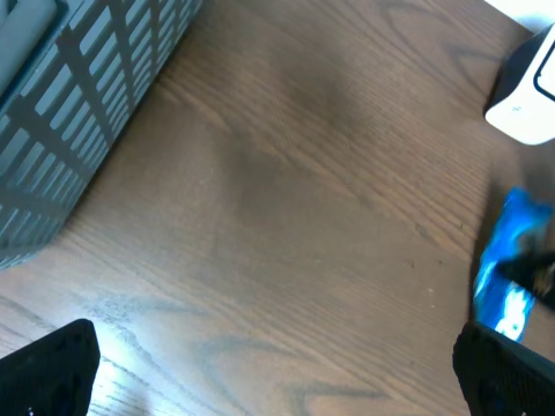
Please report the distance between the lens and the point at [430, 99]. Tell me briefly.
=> About 18.9 in from the camera.
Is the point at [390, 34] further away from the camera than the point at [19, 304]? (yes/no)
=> Yes
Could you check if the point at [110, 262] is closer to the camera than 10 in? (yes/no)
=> No
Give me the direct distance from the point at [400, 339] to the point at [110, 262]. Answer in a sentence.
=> It's about 12.8 in.
